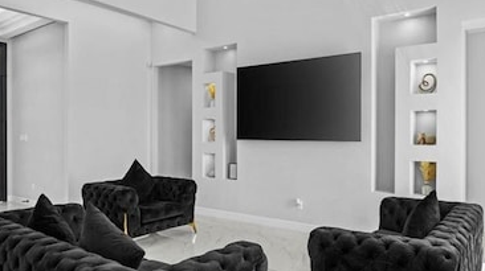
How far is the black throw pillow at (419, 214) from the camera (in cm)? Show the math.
Edges: (437, 197), (403, 235)
Physical span ≈ 31.0 cm
Apparent span = √((437 - 403)² + (235 - 197)²) = 51 px
Focal length ≈ 410 px
Distance from the camera = focal length × physical span / apparent span = 410 × 31.0 / 51 = 249.2 cm
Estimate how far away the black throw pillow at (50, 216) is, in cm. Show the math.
Edges: (30, 219), (77, 238)
Physical span ≈ 28.7 cm
Apparent span = √((77 - 30)² + (238 - 219)²) = 51 px
Distance from the camera = focal length × physical span / apparent span = 410 × 28.7 / 51 = 230.7 cm
